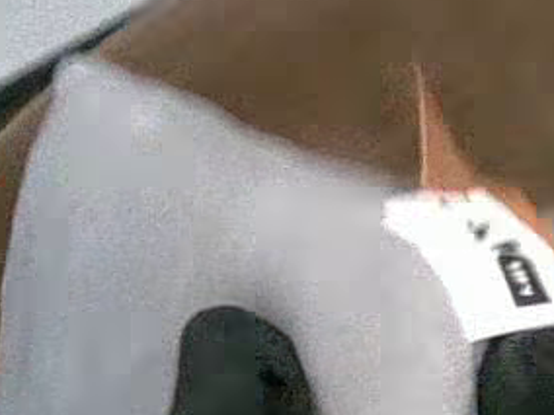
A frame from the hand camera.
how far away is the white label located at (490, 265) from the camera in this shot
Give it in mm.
Estimated at 83 millimeters.
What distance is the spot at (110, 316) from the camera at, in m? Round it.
I'd estimate 0.13 meters.
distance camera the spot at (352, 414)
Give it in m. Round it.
About 0.08 meters from the camera.
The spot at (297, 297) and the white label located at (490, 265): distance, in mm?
Looks like 23 millimeters.
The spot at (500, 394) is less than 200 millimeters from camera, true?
Yep.
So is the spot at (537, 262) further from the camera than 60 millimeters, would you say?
Yep.
